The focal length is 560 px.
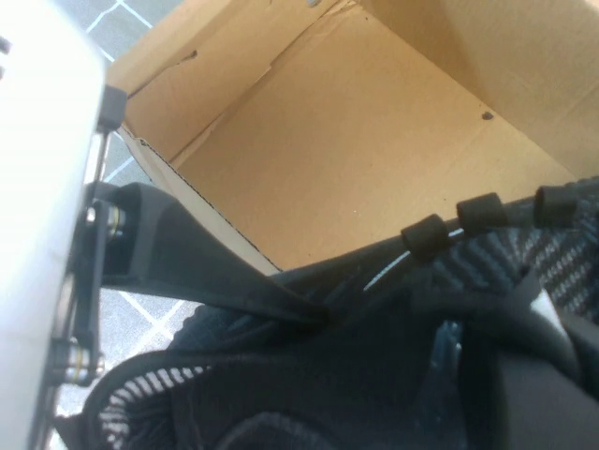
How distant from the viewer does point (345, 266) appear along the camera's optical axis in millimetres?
174

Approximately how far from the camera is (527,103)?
379 millimetres

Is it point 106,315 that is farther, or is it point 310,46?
point 310,46

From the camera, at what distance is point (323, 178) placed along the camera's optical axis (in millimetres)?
401

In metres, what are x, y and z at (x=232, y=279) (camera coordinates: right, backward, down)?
(-0.015, -0.144, 0.012)

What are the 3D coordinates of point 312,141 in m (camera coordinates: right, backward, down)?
(0.015, -0.407, -0.065)

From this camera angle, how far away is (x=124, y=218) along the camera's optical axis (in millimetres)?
125

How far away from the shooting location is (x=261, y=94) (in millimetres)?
415

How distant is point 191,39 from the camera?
303mm

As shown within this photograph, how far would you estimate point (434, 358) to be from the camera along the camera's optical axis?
0.434ft

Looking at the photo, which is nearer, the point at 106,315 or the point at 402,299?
the point at 402,299

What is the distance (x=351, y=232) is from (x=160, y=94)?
158 mm

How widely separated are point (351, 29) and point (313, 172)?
117 millimetres

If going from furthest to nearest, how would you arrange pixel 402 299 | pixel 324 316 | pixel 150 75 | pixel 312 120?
pixel 312 120 > pixel 150 75 > pixel 324 316 > pixel 402 299

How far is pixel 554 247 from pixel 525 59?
9.54 inches

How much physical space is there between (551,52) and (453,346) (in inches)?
10.47

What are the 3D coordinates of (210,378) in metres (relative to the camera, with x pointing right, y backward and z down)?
(-0.022, -0.153, 0.040)

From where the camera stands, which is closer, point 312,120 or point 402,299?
point 402,299

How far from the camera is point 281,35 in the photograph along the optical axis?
39.1 cm

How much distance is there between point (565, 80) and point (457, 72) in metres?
0.085

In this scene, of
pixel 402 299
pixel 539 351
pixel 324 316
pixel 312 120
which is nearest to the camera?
pixel 539 351

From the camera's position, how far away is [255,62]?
390 mm

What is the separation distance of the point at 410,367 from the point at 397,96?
313 millimetres
